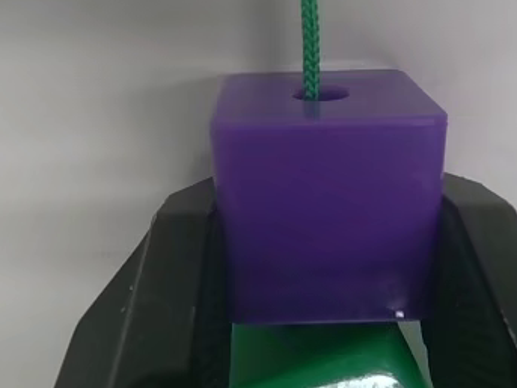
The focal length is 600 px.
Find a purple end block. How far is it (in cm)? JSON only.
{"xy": [330, 183], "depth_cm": 7.4}
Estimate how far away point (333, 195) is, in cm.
7.5
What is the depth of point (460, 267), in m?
0.069
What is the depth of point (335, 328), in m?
0.088
